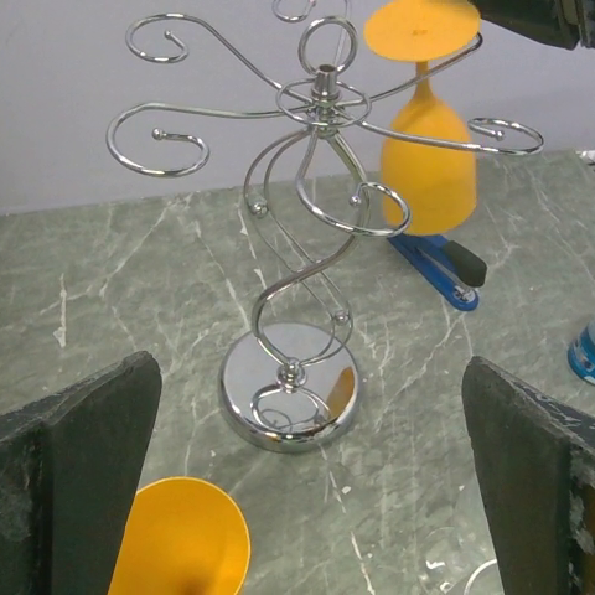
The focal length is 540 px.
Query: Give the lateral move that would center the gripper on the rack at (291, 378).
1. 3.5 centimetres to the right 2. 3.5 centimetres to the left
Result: 2
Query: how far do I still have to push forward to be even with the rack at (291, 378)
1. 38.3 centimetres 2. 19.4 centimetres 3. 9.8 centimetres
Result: 2
